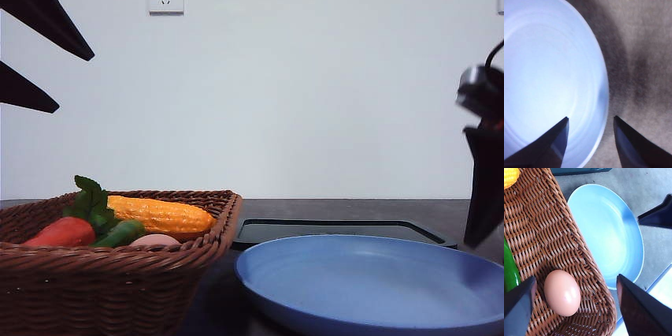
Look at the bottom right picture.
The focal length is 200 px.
Camera-to-egg at x=562, y=293 range? Measure in millimetres. A rough figure will do. Return JSON. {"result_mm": 246}
Could you tell me whether the egg at x=562, y=293 would fit into a gap 30mm wide? Return JSON. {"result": false}
Depth reading at the basket at x=578, y=258? Measure in millimetres. A rough figure will do. Return JSON. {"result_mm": 275}
